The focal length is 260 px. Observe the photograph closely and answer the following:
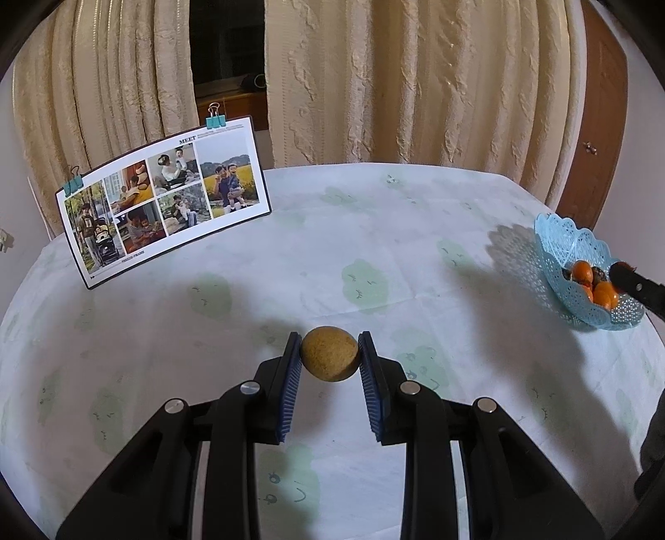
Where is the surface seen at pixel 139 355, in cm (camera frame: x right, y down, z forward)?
(-17.2, 7.4, 17.5)

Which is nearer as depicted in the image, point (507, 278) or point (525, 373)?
point (525, 373)

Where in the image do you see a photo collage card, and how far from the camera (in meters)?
(166, 199), 0.265 meters

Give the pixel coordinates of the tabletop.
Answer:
(373,231)

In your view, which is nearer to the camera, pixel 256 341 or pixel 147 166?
pixel 256 341

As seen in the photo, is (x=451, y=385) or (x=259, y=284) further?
(x=259, y=284)

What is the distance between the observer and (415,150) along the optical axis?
0.688 m

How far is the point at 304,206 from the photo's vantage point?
358mm

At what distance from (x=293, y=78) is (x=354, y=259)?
520 mm

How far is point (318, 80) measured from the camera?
485 mm

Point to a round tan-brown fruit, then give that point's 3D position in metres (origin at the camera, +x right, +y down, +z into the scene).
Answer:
[328,359], at (0.000, 0.036, 0.104)

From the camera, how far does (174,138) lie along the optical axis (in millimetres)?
242

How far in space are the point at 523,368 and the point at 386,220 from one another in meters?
0.246

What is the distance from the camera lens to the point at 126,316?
0.677 ft

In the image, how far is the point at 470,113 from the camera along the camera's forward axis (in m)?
0.628

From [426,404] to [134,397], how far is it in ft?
0.702

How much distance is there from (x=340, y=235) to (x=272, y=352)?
167 millimetres

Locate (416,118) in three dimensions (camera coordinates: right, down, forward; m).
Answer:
(0.256, -0.463, 0.625)

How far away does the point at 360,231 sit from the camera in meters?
0.312

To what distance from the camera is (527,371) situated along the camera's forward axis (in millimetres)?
162
